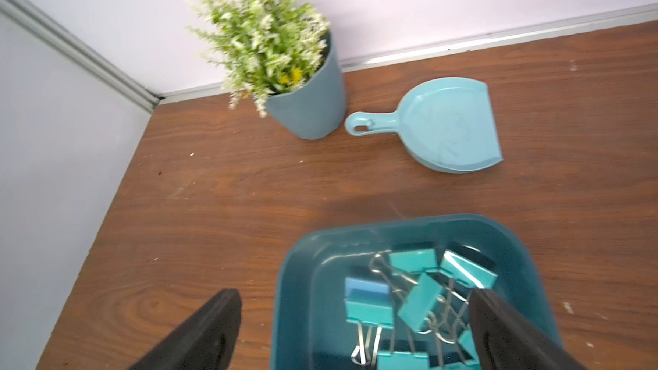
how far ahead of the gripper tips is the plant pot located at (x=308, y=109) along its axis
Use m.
0.269 m
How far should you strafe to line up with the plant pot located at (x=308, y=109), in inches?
1.8 in left
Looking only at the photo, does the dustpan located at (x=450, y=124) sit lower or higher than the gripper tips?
Higher
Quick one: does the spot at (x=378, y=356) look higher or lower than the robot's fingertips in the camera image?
Lower
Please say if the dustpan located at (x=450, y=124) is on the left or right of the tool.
Right
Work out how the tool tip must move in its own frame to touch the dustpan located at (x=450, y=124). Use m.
0.159 m right, then 0.029 m down, then 0.288 m forward
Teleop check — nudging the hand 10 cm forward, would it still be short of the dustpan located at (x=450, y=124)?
Yep
